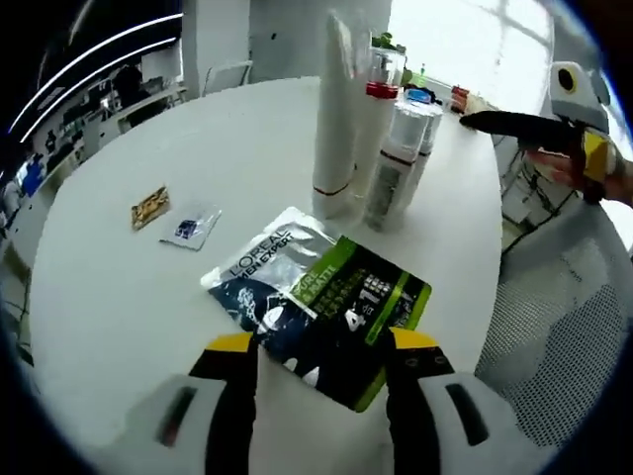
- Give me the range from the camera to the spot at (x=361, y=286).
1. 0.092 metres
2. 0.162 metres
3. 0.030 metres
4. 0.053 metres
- 2
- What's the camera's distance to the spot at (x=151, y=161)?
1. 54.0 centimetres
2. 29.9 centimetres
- 2
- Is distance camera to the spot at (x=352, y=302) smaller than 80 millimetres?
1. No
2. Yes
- 1
